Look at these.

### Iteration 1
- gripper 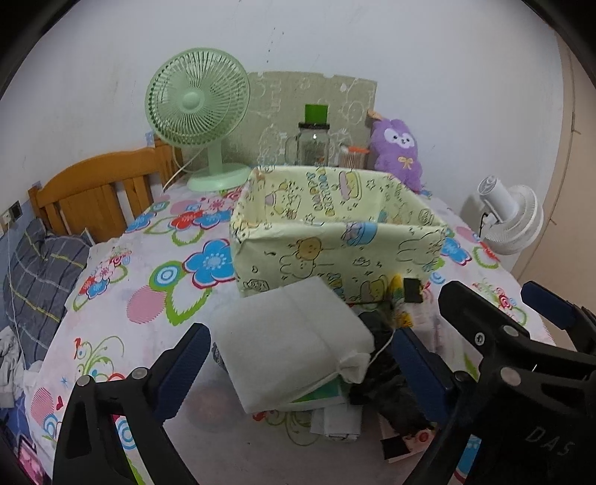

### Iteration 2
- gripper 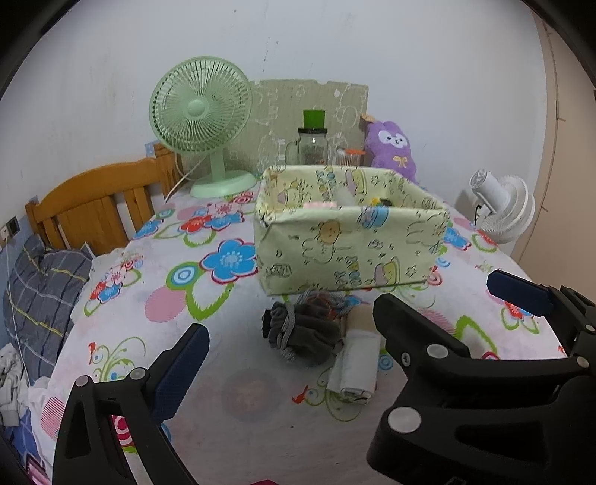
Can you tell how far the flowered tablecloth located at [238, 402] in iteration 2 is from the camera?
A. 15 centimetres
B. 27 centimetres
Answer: A
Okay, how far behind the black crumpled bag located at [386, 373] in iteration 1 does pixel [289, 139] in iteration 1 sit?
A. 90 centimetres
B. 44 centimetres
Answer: B
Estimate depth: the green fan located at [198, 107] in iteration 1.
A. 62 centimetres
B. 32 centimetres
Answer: B
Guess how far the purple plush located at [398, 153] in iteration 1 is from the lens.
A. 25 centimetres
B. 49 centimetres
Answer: B
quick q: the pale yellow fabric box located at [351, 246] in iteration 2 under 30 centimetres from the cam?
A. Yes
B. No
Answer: A
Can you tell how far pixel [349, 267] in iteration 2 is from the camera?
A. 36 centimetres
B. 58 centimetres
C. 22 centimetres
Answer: C
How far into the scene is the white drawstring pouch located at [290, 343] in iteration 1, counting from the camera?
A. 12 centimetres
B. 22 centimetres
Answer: A
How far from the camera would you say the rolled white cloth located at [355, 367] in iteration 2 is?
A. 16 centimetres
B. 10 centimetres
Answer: A
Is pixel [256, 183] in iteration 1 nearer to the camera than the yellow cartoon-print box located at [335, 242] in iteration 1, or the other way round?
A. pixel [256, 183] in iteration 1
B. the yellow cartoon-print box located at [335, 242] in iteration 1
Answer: B
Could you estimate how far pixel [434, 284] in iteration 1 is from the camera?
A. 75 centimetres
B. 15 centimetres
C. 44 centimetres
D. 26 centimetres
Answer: D
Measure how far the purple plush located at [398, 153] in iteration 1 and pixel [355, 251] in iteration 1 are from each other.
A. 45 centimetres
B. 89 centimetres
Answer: A
